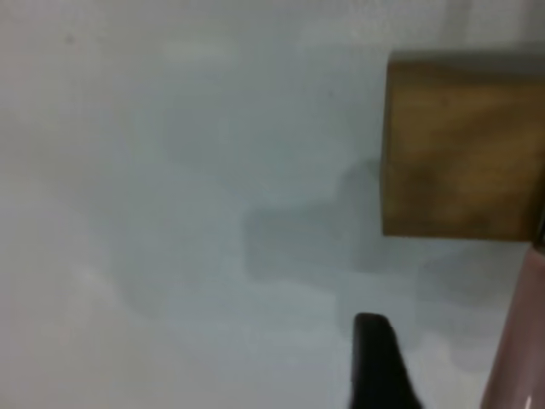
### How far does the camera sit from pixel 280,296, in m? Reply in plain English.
The z-distance from the camera to pixel 280,296 is 0.166 meters.

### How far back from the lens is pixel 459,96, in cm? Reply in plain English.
Pixel 459,96 lies at roughly 10.4 centimeters from the camera.

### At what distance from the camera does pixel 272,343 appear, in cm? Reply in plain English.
Pixel 272,343 is at a depth of 17.4 centimeters.

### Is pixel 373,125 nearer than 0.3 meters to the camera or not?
Yes.

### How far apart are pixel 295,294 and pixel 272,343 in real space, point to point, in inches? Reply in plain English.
Between pixel 295,294 and pixel 272,343, the distance is 0.9 inches.

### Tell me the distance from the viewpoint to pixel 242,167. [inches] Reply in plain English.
The distance from the camera to pixel 242,167 is 5.9 inches.

